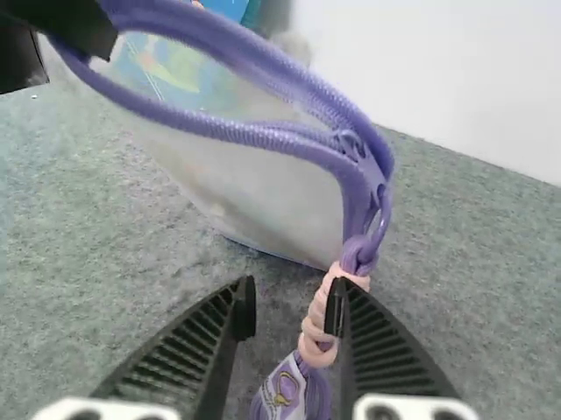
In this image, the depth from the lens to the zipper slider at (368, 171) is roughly 14.1 centimeters.
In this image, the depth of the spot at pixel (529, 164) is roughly 42.6 centimeters.
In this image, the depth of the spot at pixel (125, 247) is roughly 31.6 centimeters.
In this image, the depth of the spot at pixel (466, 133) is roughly 45.3 centimeters.
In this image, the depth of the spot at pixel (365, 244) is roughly 15.1 centimeters.
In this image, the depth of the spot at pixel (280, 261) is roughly 31.0 centimeters.
